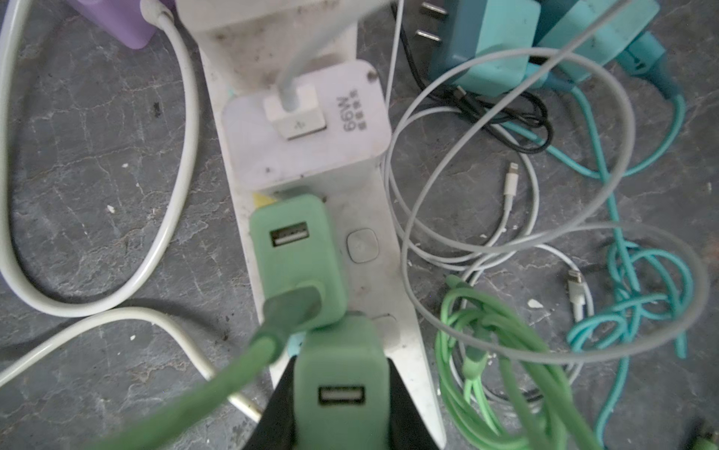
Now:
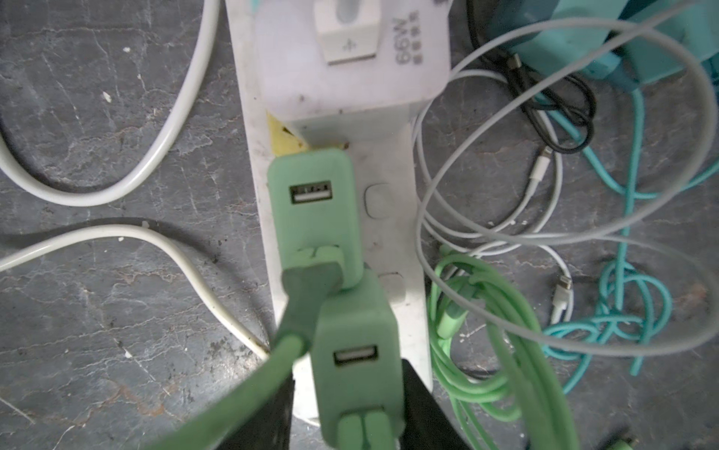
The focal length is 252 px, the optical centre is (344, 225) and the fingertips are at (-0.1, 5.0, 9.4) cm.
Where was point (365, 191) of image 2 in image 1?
[346, 238]
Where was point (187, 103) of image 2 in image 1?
[180, 196]
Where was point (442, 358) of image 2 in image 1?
[462, 404]
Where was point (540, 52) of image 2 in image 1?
[478, 80]
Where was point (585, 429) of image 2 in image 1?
[657, 433]
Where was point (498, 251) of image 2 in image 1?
[498, 261]
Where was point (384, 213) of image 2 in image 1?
[367, 257]
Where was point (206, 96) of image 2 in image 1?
[197, 187]
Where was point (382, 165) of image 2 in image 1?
[359, 212]
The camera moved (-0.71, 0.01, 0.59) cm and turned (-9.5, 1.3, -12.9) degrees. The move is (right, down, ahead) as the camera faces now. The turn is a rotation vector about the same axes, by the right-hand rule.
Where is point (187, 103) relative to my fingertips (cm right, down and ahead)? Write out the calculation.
Same point in image 1: (180, 196)
Lens distortion: small, but non-square pixels can throw off triangulation
Depth by eye ≈ 13.2 cm
Right of the camera ≈ -8.2 cm
Down from the camera ≈ -6.0 cm
From the fingertips = (right, down, depth) − fingertips = (-8.2, -6.0, 13.2) − (-0.1, 5.0, 9.4) = (-8.1, -11.0, 3.8) cm
If I closed now, would that point be between the fingertips? no
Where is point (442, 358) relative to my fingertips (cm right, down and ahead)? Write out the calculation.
Same point in image 1: (462, 404)
Lens distortion: small, but non-square pixels can throw off triangulation
Depth by eye ≈ 14.0 cm
Right of the camera ≈ 5.5 cm
Down from the camera ≈ 6.9 cm
From the fingertips = (right, down, depth) − fingertips = (5.5, 6.9, 14.0) − (-0.1, 5.0, 9.4) = (5.6, 1.9, 4.6) cm
If I closed now, would that point be between the fingertips? no
